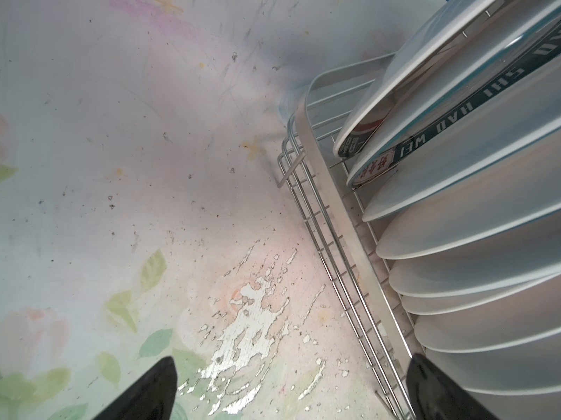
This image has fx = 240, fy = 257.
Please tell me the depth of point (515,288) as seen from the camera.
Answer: 11.1 centimetres
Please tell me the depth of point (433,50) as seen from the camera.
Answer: 10.3 centimetres
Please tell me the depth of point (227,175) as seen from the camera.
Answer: 22.5 centimetres
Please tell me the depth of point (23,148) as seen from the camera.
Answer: 18.2 centimetres
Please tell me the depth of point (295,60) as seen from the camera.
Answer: 26.7 centimetres
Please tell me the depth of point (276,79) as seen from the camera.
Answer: 25.7 centimetres
